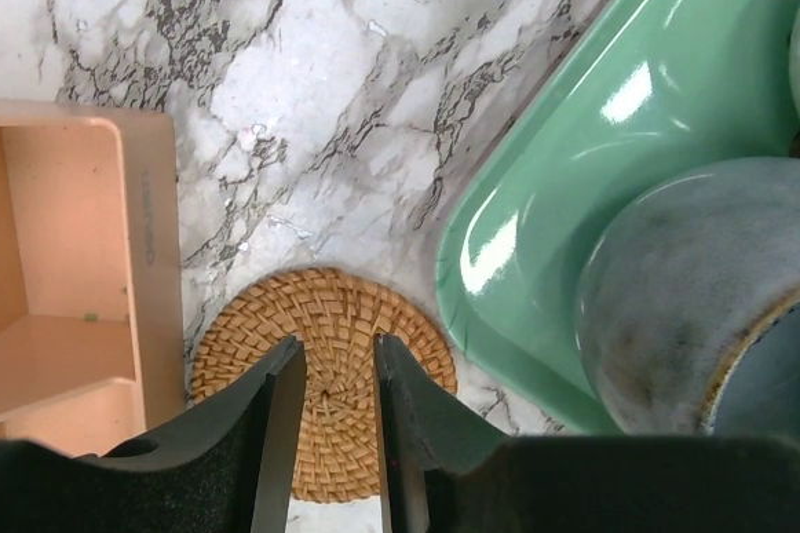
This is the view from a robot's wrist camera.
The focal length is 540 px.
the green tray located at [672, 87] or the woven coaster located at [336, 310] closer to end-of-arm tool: The woven coaster
